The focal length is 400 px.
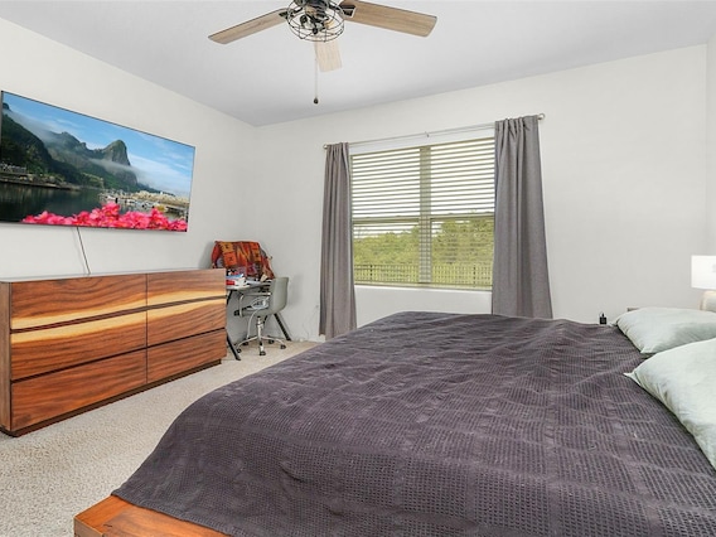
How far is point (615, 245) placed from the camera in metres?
3.43

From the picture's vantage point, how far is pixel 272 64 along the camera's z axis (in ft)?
11.3

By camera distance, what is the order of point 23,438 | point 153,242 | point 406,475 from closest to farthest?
1. point 406,475
2. point 23,438
3. point 153,242

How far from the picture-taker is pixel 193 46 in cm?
312

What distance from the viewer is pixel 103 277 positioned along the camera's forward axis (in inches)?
115

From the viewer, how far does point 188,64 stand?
3.43 meters

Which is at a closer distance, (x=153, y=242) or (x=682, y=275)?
(x=682, y=275)

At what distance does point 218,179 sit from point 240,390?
3874 mm

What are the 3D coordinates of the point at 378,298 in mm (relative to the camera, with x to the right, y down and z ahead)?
(229, 327, 4428)

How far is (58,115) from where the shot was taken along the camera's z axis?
2.93 metres

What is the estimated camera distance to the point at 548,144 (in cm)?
363

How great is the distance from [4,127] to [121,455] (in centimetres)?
227

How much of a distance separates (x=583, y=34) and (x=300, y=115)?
291 centimetres

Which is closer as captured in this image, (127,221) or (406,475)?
(406,475)

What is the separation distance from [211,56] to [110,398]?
282 cm

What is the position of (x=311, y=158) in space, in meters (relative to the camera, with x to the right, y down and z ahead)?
(-0.55, -1.32, 4.76)

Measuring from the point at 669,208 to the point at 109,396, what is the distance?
4.61 m

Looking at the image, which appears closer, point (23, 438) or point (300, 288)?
point (23, 438)

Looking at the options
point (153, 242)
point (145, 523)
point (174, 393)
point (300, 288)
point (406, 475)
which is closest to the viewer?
point (406, 475)

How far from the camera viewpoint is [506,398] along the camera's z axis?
1239 mm

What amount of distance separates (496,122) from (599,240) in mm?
1403

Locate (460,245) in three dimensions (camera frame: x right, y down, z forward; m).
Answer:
(1.05, -0.24, 4.08)

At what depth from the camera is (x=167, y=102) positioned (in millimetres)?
3979
